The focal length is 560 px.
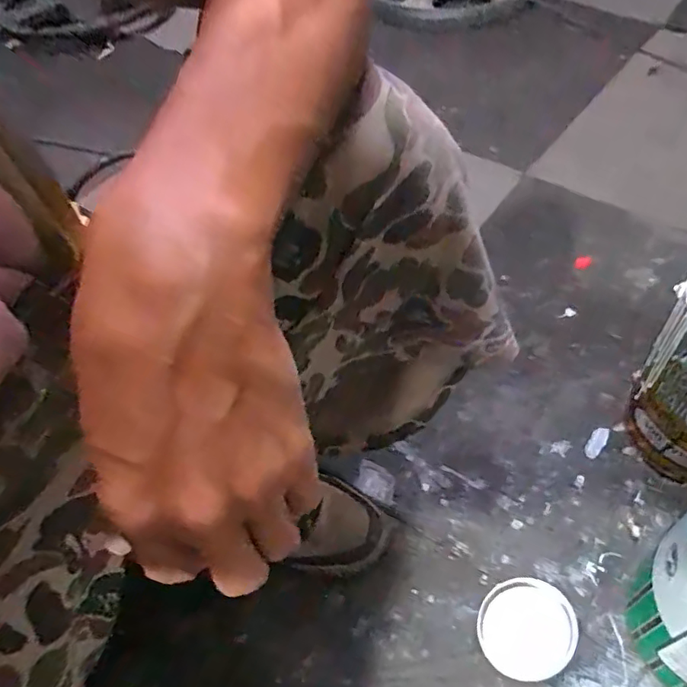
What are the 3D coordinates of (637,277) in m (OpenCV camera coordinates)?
(0.425, -0.094, 0.763)

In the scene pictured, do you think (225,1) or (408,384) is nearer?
(225,1)

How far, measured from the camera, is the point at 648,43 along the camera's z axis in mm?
1140

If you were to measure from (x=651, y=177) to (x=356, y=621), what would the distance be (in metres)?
0.93

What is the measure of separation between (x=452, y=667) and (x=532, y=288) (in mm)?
504

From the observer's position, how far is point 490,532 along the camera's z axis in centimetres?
56.0

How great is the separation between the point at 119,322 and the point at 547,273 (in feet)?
2.29

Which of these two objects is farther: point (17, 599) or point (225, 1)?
point (17, 599)

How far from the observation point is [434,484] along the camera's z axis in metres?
0.61

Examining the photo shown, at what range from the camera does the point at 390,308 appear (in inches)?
15.01

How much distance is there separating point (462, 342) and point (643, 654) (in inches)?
14.35

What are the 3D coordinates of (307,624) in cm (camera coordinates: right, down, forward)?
(-3.4, 28.1, 53.4)

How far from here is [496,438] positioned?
63.1 centimetres

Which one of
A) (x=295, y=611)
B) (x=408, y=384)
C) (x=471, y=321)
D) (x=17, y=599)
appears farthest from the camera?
(x=295, y=611)

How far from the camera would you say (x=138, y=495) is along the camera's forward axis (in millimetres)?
199

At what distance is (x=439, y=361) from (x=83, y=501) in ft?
0.81

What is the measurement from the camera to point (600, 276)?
30.45 inches

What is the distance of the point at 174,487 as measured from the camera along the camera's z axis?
0.20 meters

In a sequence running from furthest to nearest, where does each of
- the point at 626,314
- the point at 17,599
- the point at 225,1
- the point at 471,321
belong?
the point at 626,314 → the point at 471,321 → the point at 17,599 → the point at 225,1

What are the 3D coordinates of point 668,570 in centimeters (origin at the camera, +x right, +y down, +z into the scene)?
(26.4, 18.4, 39.1)

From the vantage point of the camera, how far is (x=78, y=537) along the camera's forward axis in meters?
0.32

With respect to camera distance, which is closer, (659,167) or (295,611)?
(295,611)

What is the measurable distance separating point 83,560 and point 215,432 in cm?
18.7
